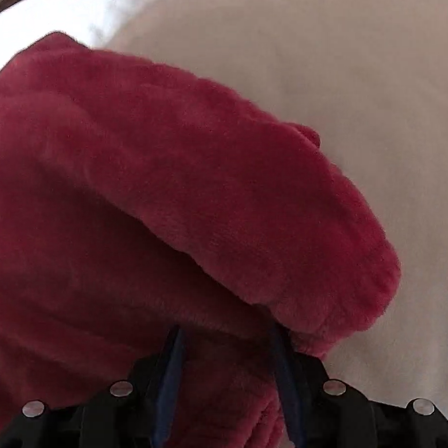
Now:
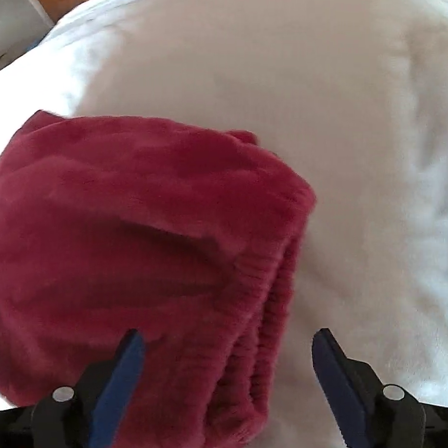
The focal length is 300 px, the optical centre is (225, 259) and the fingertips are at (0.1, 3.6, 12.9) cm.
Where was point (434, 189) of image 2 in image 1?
out of view
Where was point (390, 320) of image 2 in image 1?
[408, 394]
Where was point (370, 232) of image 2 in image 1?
[414, 290]
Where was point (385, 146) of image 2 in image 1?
out of view
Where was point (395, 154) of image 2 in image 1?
out of view
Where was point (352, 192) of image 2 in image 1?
[408, 232]
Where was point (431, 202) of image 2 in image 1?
out of view
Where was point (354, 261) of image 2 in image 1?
[392, 321]
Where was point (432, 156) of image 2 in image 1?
out of view
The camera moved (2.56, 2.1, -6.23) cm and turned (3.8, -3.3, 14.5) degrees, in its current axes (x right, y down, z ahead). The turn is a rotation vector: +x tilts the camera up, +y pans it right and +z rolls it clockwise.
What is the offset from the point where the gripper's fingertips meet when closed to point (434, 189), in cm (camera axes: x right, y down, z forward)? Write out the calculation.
In image 1: out of view, so can't triangulate
Depth by eye ≈ 22.5 cm
Right of the camera ≈ 19.5 cm
Down from the camera ≈ -6.5 cm
From the fingertips = (right, down, depth) − fingertips = (19.5, -6.5, 22.5) − (0.1, 3.6, 12.9) = (19.4, -10.1, 9.6) cm
Is that point where the fingertips would close? no
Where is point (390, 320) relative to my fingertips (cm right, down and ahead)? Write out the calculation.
In image 1: (408, 394)
Lens distortion: too large to triangulate
Depth by eye ≈ 22.6 cm
Right of the camera ≈ 14.2 cm
Down from the camera ≈ 5.2 cm
From the fingertips = (right, down, depth) − fingertips = (14.2, 5.2, 22.6) − (0.1, 3.6, 12.9) = (14.1, 1.6, 9.7) cm
Is that point where the fingertips would close? no
